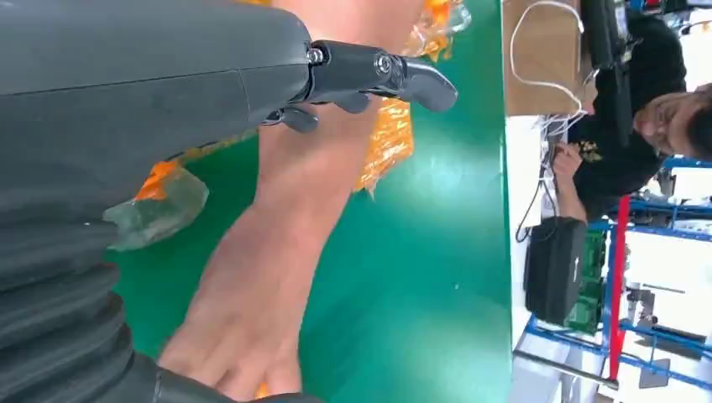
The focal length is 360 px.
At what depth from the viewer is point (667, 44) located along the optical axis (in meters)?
0.900

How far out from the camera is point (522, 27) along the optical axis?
0.610 meters

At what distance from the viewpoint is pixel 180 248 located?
0.258m

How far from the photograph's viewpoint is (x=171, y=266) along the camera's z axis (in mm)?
254

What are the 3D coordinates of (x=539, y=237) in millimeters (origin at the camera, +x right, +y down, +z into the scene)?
(449, 75, 928)

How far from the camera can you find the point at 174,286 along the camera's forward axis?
0.256 meters

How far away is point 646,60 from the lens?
0.924m

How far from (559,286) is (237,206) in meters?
0.896

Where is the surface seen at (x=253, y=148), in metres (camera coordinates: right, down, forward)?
(-0.091, -0.049, 0.296)

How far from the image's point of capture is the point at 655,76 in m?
0.922

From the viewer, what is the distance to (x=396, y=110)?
1.411 ft

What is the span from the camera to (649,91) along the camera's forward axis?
92.7 cm

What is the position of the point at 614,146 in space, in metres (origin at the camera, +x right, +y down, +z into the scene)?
(0.702, -0.174, 1.010)
